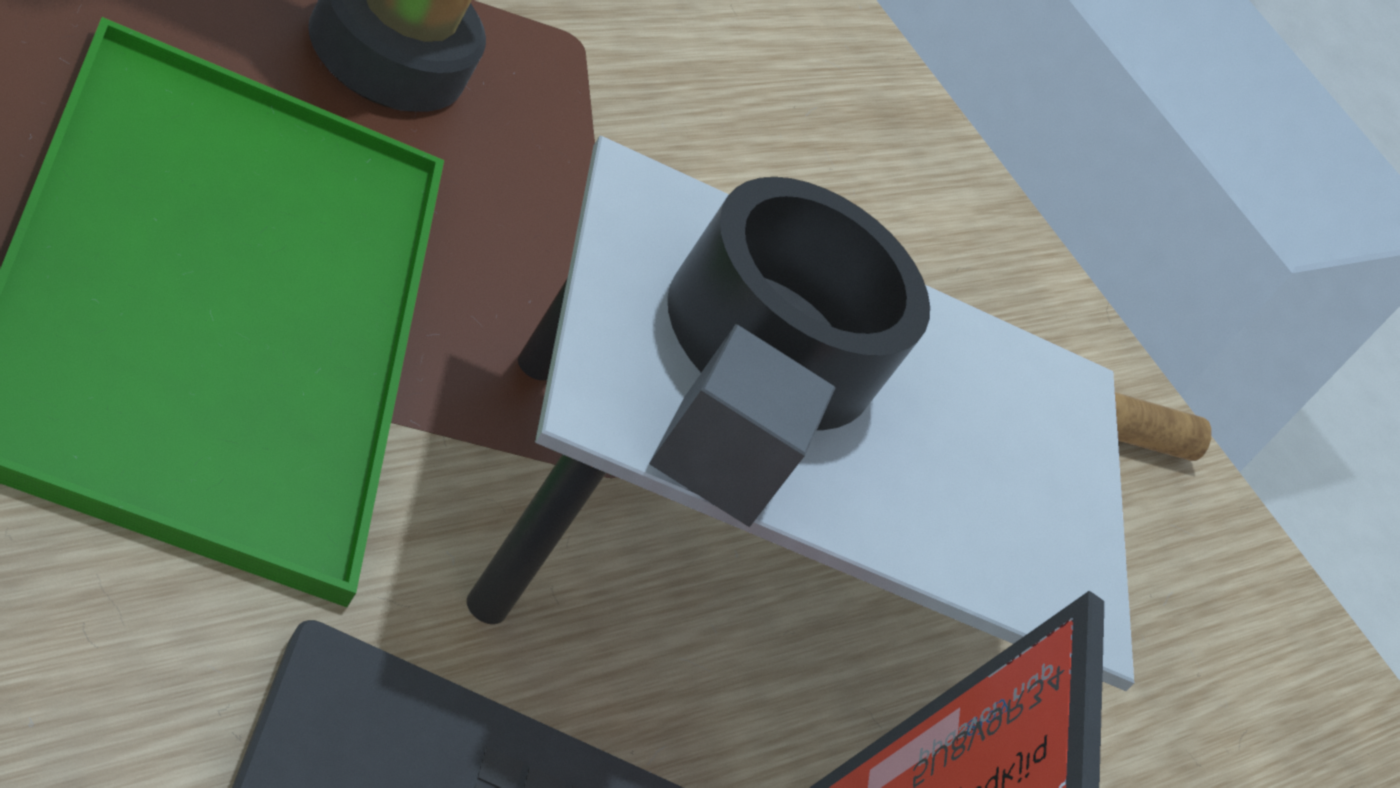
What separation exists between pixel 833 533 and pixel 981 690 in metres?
0.09

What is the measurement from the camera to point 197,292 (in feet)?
3.42

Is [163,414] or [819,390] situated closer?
[819,390]

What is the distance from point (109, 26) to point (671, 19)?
36.2 centimetres

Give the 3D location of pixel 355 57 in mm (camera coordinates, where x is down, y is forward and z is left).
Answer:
(-165, 1173, 169)

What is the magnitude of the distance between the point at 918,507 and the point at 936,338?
112mm

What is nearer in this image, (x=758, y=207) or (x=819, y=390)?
(x=819, y=390)

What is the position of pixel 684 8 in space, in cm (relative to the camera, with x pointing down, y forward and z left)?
(-22.3, 138.2, 0.9)

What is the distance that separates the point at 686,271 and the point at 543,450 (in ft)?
0.46

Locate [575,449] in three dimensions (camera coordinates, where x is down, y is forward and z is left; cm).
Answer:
(2.1, 91.3, 4.8)

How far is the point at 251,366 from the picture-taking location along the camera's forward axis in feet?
3.37

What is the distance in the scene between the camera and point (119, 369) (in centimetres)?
99.2

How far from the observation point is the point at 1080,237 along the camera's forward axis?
2291 millimetres

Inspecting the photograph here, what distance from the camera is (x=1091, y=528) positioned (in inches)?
40.49

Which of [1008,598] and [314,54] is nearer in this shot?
[1008,598]

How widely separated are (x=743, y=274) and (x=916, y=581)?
0.461ft

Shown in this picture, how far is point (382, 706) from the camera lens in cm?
92.9

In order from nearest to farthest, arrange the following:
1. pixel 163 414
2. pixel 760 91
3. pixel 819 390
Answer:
pixel 819 390, pixel 163 414, pixel 760 91

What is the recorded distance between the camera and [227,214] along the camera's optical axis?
3.556 ft

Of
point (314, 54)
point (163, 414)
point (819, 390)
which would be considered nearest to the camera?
point (819, 390)

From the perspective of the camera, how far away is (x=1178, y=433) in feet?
4.24

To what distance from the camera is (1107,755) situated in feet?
3.70

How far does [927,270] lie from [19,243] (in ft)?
1.71
